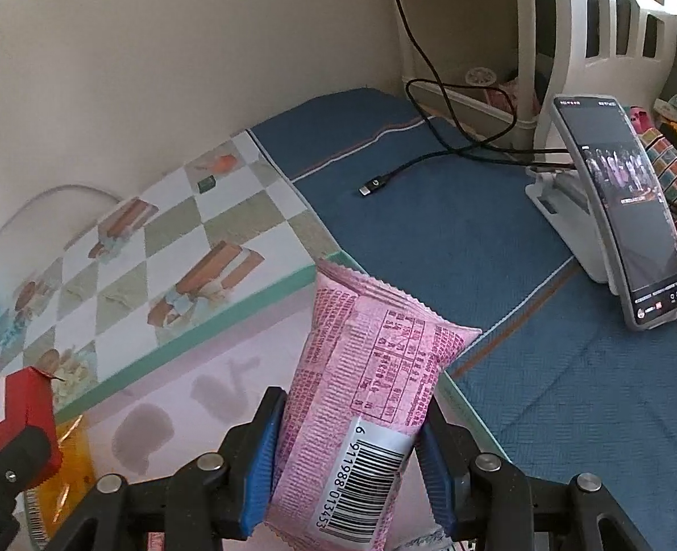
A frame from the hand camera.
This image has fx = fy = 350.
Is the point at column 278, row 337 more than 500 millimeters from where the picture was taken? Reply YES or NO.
NO

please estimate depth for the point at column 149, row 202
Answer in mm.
The camera is 360 millimeters from the point at column 149, row 202.

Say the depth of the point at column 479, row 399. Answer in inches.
I'd say 6.6 inches.

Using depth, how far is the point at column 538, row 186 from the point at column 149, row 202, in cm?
It's about 40.0 centimeters.

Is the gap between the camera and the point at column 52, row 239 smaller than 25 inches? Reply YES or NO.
YES

